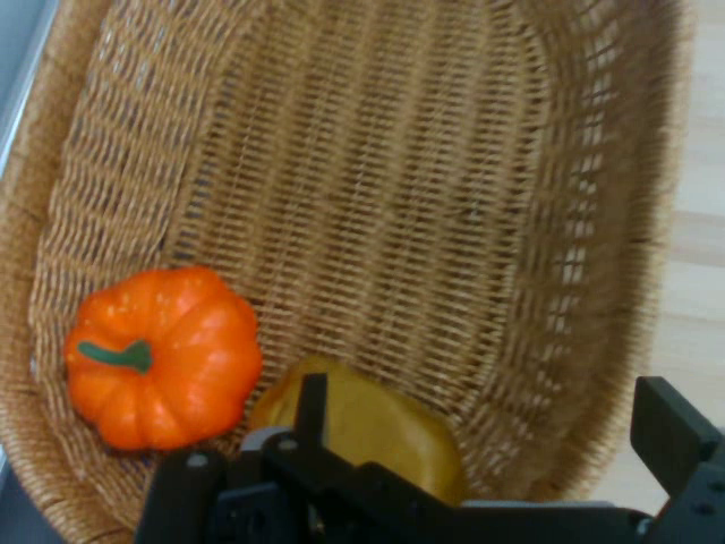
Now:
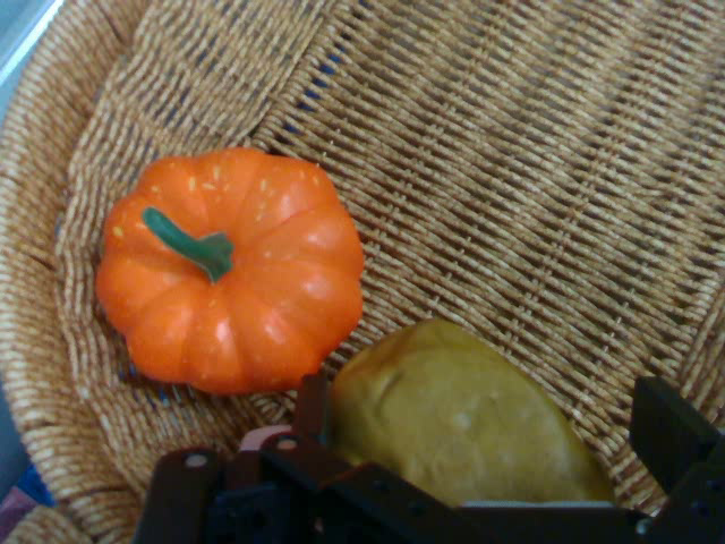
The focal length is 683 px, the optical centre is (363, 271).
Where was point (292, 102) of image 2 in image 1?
[183, 214]
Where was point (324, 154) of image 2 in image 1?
[217, 247]
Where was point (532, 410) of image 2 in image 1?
[378, 402]
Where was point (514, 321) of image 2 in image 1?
[381, 333]
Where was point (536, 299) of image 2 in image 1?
[392, 313]
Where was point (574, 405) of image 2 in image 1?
[435, 382]
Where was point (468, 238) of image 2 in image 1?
[334, 281]
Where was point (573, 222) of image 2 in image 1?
[406, 248]
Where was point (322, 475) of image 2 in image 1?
on the gripper
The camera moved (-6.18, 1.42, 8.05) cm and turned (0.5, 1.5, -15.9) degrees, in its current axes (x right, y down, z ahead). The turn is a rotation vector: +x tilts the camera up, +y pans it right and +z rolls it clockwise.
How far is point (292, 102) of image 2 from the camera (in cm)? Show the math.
Same point in image 1: (183, 214)
Lens distortion: small
Corrected for the turn = (183, 214) rotated by (-0.5, -1.5, 15.9) degrees = (186, 170)
Parallax in x = 186 − 292 = -106 px
Pixels from centre = 186 − 363 = -177 px
Depth = (focal length × move right − pixels from centre × move ahead) ÷ parallax = (683 × (-6.18) − (-177) × 8.05) ÷ (-106) = (-4220.94 − (-1424.85)) ÷ (-106) = -2796.09 ÷ (-106) = 26.4 cm
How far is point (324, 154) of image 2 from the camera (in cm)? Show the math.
Same point in image 1: (217, 247)
Lens distortion: small
Corrected for the turn = (217, 247) rotated by (-0.5, -1.5, 15.9) degrees = (210, 211)
Parallax in x = 210 − 324 = -114 px
Pixels from centre = 210 − 363 = -153 px
Depth = (focal length × move right − pixels from centre × move ahead) ÷ parallax = (683 × (-6.18) − (-153) × 8.05) ÷ (-114) = (-4220.94 − (-1231.65)) ÷ (-114) = -2989.29 ÷ (-114) = 26.2 cm
